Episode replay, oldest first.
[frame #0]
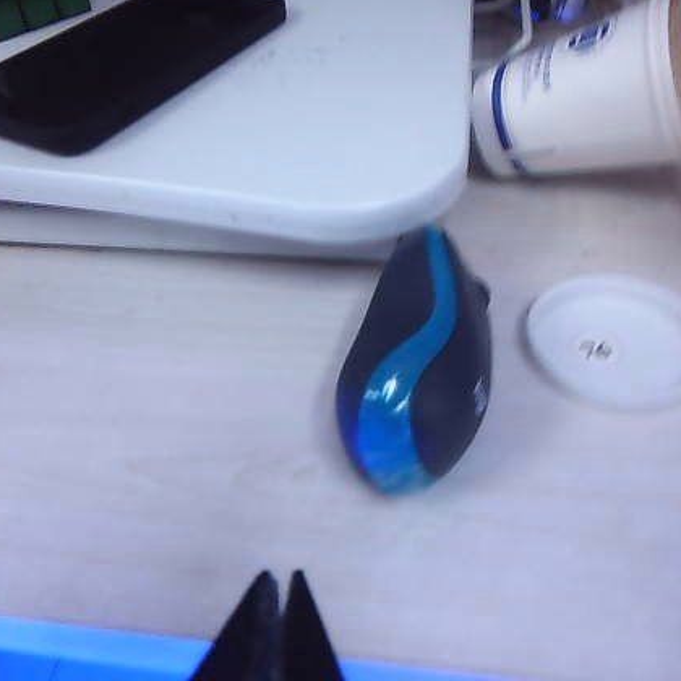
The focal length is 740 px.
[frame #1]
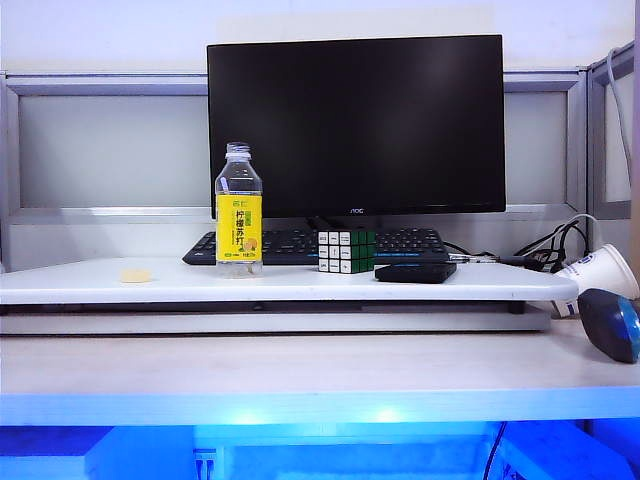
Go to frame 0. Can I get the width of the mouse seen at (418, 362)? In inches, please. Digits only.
1.7
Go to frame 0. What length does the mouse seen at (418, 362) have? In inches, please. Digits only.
3.0
